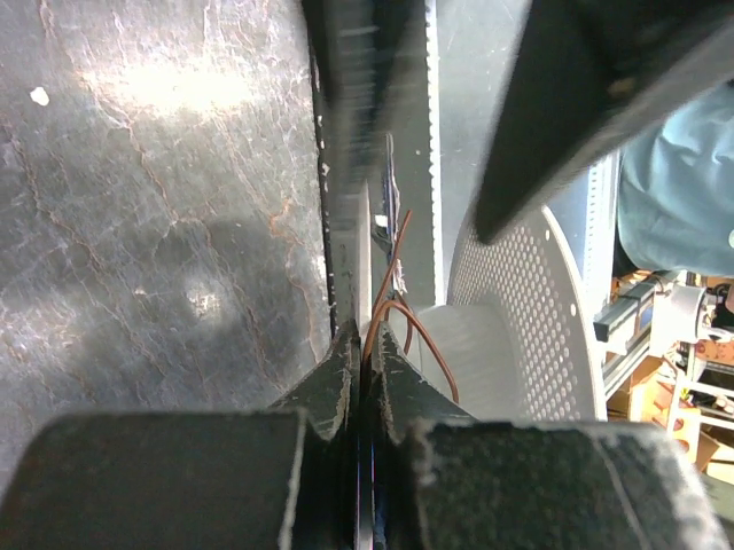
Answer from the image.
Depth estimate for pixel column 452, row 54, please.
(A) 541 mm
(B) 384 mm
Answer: B
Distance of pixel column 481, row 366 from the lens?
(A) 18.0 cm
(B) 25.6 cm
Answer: A
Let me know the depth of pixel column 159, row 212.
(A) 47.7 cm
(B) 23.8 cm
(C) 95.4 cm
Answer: B
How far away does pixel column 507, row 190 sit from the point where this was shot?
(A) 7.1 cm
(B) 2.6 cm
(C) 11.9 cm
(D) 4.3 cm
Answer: C
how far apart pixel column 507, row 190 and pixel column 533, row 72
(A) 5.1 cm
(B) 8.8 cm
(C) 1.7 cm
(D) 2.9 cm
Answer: D
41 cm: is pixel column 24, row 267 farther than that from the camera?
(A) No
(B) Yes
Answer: A
